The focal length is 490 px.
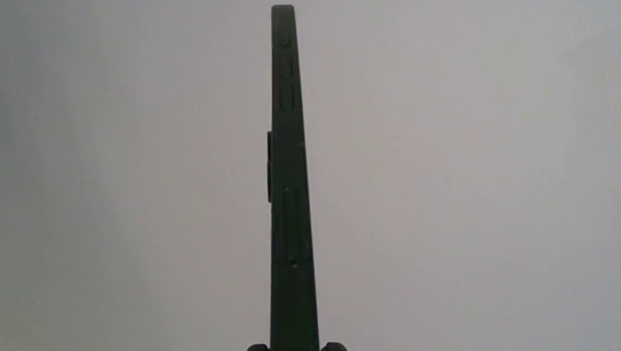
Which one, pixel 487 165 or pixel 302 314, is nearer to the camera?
pixel 302 314

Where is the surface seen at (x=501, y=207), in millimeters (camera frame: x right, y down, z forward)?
(200, 34, 520)

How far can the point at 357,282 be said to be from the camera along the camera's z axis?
526mm

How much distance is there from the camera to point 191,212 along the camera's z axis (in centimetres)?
51.5

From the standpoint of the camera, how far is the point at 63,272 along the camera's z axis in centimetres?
52.1

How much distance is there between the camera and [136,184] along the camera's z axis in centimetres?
51.2

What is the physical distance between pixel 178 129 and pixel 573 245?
433 mm

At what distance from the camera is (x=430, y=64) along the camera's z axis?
50.4 centimetres

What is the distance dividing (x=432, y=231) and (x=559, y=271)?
0.145 m

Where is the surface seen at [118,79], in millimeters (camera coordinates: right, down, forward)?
(-198, -99, 503)

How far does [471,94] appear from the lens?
1.667 ft

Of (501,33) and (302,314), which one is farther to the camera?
(501,33)

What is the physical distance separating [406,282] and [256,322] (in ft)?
0.550

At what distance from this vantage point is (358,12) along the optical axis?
0.498m

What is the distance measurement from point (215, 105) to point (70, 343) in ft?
1.020

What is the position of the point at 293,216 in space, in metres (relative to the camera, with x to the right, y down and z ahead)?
(-0.003, 0.008, 0.095)

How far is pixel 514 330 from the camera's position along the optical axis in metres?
0.535

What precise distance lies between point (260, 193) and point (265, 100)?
97 mm

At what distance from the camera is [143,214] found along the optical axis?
51.5 centimetres

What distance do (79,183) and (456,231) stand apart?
1.325ft
